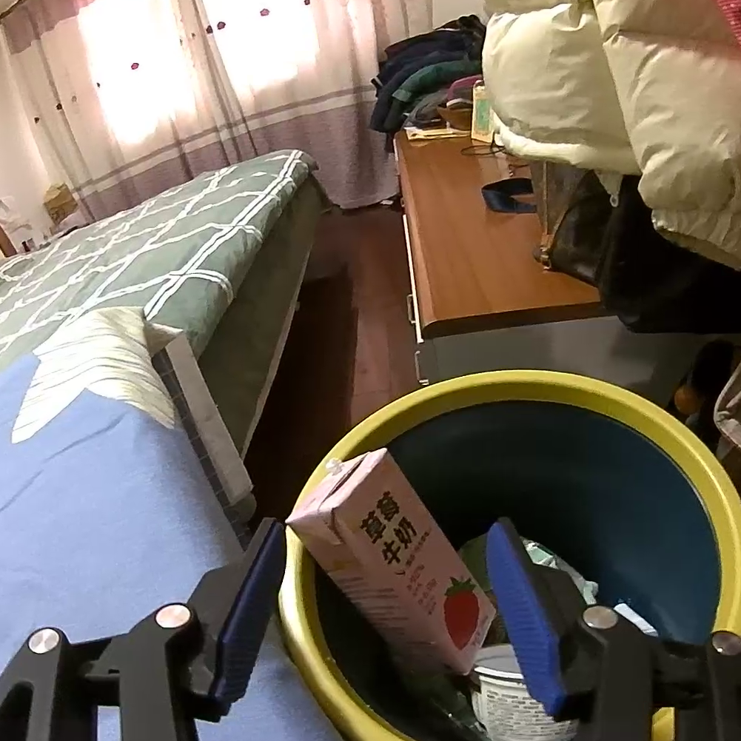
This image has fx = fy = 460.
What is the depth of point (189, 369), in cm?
43.5
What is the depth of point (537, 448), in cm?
28.8
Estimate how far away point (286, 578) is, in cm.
20.1
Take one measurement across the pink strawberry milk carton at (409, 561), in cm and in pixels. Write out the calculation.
True size ≈ 5.8 cm
Endpoints: (352, 603), (445, 536)
Apparent size = √((445 - 352)² + (603 - 536)²) = 115 px
